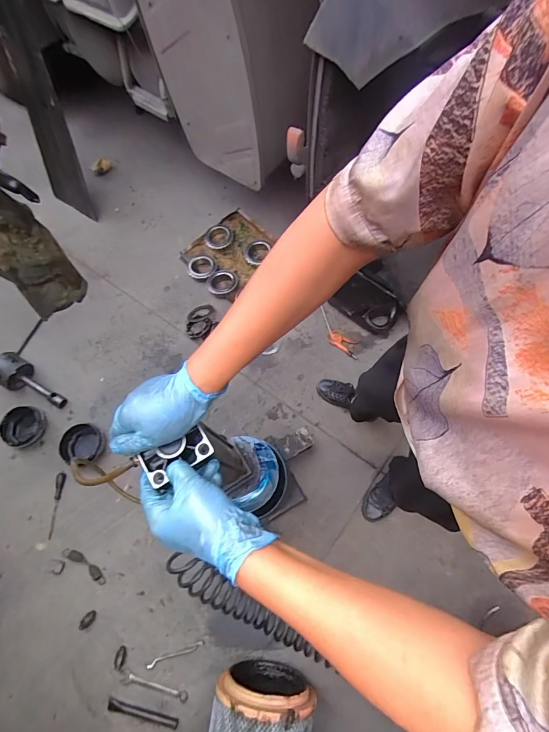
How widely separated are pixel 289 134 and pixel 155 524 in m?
1.062

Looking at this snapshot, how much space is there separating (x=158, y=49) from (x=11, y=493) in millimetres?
1621

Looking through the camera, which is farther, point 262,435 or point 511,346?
point 262,435

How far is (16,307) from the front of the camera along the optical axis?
159.0 centimetres

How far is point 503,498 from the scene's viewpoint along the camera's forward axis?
0.222 m

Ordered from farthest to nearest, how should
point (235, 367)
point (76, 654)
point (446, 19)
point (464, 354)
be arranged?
point (76, 654)
point (446, 19)
point (235, 367)
point (464, 354)

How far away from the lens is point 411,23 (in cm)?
69.1

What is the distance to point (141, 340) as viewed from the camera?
157.8cm

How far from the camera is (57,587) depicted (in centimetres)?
123.8

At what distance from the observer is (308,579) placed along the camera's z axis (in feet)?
0.964

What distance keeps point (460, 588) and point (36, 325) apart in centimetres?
194.0

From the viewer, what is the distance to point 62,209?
6.023 feet

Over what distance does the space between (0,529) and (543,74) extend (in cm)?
178.7

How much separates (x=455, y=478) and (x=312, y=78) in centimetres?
97.0

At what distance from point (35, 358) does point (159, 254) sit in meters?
0.723

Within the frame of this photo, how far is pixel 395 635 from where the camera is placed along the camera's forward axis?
0.252 metres

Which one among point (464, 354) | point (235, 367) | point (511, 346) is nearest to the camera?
point (511, 346)

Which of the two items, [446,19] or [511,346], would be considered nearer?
[511,346]

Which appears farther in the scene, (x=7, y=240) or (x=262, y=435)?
(x=262, y=435)

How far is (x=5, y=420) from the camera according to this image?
1.436 m

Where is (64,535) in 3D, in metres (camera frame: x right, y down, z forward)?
(-0.752, 0.608, 1.300)

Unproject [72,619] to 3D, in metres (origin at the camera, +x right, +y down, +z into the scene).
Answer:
(-0.669, 0.843, 1.197)

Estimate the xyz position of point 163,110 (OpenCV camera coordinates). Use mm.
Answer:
(-398, -920, 1322)
